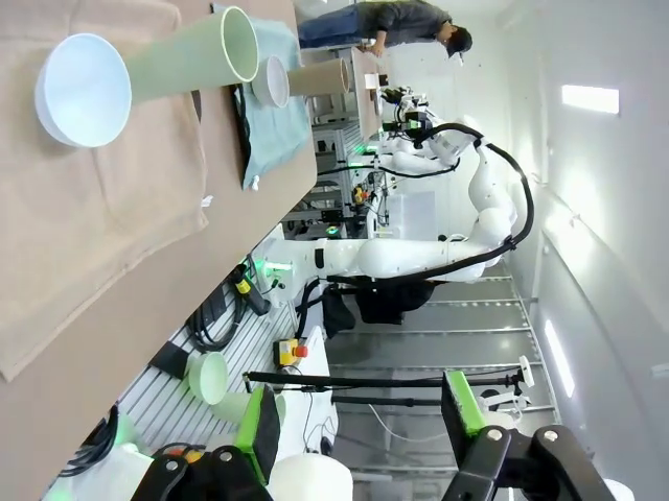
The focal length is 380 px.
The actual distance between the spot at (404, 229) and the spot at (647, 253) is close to 7.0ft.
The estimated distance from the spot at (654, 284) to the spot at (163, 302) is 10.1ft.
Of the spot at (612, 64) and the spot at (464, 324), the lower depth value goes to the spot at (612, 64).
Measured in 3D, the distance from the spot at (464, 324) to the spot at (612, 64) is 11.5ft.
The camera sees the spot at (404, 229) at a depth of 11.1ft.
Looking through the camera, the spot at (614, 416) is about 8.0ft away.
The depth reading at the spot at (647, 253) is 7.0ft.
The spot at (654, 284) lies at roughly 6.7ft from the camera.
